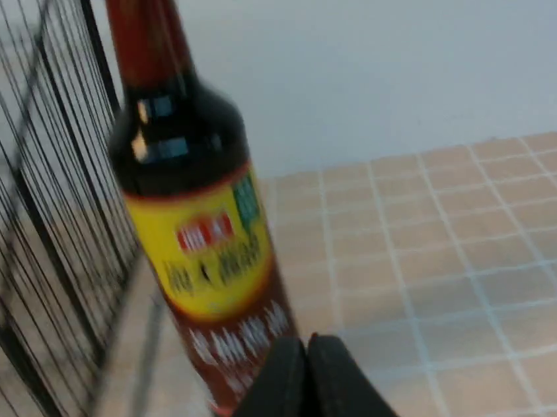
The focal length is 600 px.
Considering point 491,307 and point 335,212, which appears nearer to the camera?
point 491,307

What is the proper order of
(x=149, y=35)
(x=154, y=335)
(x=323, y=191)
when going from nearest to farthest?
(x=149, y=35), (x=154, y=335), (x=323, y=191)

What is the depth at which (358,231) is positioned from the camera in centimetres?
51.8

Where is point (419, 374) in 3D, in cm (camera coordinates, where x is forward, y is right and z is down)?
(37.4, 8.9, 10.5)

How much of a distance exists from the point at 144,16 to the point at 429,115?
16.50 inches

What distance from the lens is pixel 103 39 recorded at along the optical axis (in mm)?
544

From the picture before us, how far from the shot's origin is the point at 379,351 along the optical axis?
1.310 ft

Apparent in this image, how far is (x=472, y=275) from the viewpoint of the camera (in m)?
0.439

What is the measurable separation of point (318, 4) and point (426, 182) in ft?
0.615

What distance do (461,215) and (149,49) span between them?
352 millimetres

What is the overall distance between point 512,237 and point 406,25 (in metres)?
0.212

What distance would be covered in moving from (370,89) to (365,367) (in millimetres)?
287

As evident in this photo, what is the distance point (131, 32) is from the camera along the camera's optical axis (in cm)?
21.7

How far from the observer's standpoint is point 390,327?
41.4cm

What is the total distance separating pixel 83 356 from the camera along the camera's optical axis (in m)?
0.468

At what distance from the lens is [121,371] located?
0.447 meters

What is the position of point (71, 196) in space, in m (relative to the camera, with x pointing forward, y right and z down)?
(0.616, -0.211, -0.012)

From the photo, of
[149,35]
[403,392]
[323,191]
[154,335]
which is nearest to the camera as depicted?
[149,35]

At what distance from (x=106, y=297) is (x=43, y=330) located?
0.058 m

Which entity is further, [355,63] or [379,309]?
[355,63]

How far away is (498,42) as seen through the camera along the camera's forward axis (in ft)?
1.795

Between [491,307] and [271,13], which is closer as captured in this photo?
[491,307]

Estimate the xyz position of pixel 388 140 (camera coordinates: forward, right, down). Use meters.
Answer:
(0.601, 0.110, -0.069)
